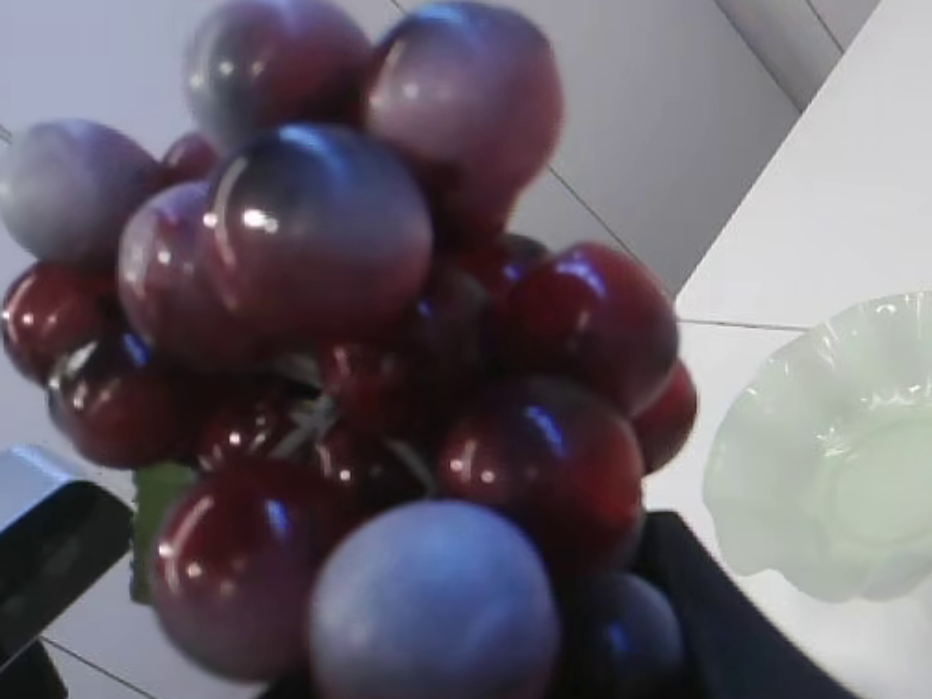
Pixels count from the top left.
> How far the fingers are from the grape seen at (432, 607)?
1. 4.5 inches 2. 2.2 inches 3. 9.0 inches
2
